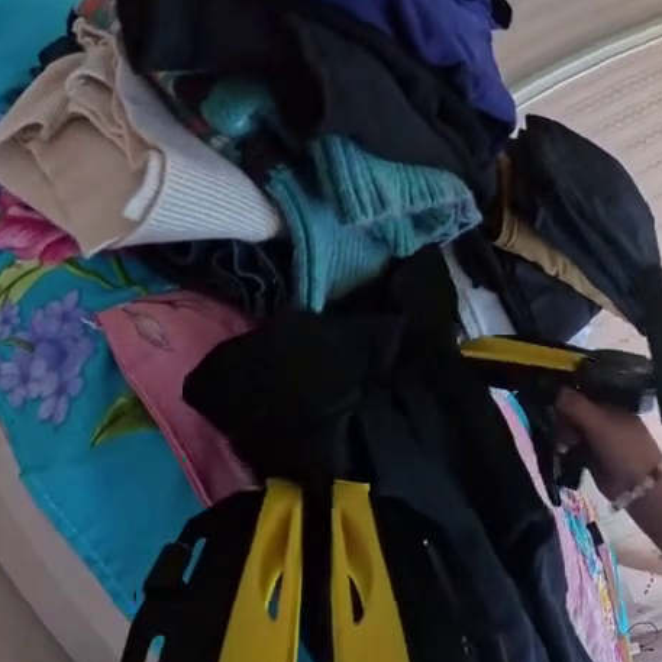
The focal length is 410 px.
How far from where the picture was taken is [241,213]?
22.3 cm

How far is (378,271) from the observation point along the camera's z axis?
1.082 ft

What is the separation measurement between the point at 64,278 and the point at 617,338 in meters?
2.415

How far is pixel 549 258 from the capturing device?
0.470m

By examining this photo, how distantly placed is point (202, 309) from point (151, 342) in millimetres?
45

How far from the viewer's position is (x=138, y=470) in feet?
0.670

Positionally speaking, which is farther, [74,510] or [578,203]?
[578,203]

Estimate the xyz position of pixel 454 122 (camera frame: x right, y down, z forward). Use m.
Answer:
(0.088, -0.161, 0.291)

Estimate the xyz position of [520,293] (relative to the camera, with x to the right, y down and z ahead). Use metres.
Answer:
(0.222, -0.055, 0.468)

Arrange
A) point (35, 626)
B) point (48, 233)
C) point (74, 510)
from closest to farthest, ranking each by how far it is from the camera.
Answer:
point (74, 510) → point (48, 233) → point (35, 626)

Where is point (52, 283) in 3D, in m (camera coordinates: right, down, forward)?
(-0.170, -0.042, 0.227)

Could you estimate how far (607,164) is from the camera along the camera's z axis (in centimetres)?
52.9

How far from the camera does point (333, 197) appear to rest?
0.733 feet

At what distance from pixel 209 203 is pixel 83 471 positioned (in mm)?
157

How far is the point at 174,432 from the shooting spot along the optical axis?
0.663 feet

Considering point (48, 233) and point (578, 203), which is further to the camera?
point (578, 203)

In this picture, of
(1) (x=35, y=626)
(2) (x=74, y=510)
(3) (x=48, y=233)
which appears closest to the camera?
(2) (x=74, y=510)

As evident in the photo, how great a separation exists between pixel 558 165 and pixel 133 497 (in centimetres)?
56.7

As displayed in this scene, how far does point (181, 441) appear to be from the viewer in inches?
7.96

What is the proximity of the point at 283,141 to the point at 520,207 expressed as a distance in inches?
13.01

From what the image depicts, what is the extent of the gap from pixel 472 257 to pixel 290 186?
0.295 metres

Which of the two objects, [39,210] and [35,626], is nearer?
[39,210]

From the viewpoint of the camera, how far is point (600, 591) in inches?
40.57
